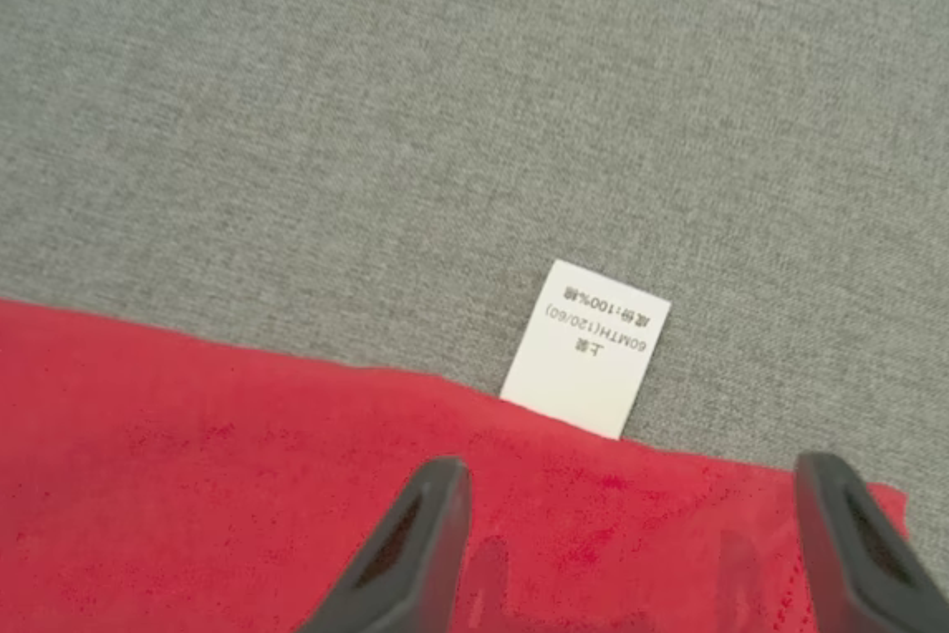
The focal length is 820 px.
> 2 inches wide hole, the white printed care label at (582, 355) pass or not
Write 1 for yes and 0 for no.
1
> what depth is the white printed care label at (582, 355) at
0.164 metres
